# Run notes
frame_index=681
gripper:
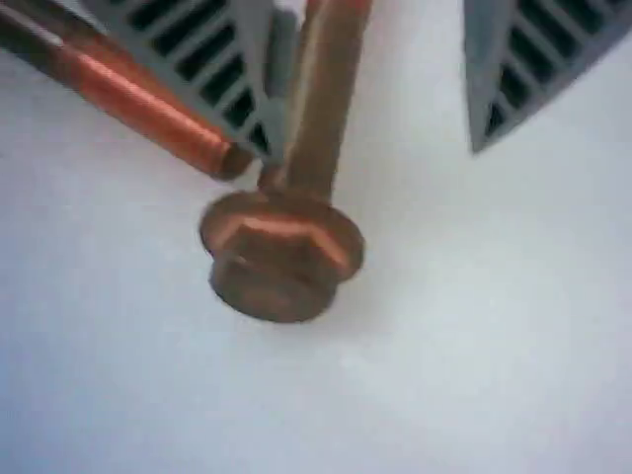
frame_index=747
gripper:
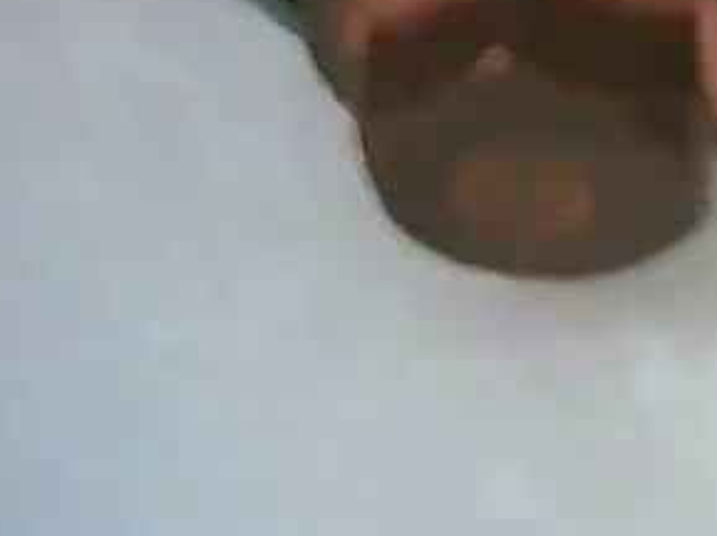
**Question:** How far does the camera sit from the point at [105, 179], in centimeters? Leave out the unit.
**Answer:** 10.9

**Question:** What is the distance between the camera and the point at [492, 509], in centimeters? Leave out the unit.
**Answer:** 12.6

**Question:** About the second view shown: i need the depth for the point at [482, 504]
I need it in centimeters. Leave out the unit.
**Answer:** 12.6

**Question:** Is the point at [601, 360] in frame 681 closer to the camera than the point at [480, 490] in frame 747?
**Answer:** no

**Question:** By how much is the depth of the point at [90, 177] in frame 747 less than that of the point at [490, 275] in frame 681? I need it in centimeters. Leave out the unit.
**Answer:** 3.8

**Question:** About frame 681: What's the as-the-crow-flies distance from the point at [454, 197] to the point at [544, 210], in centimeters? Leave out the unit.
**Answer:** 2.9

